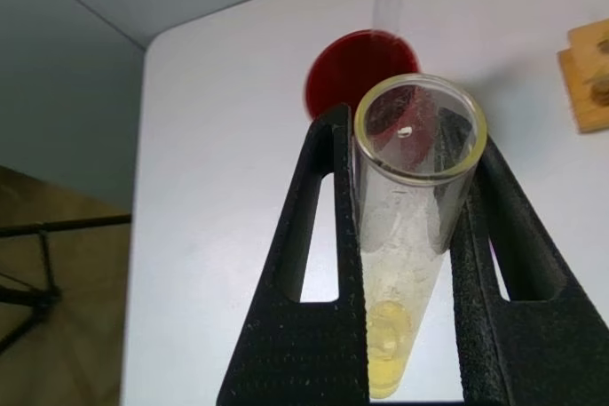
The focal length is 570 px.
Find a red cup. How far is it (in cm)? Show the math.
Location: (368, 57)
Opposite edges: (305, 100), (402, 40)
Size in pixels = √((402 - 305)² + (100 - 40)²) = 114 px
Actual size ≈ 7.9 cm
Depth = focal length · actual size / size in pixels = 570 · 7.9 / 114 = 39.5 cm
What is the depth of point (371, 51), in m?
0.41
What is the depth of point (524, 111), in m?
0.43
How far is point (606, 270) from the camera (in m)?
0.37
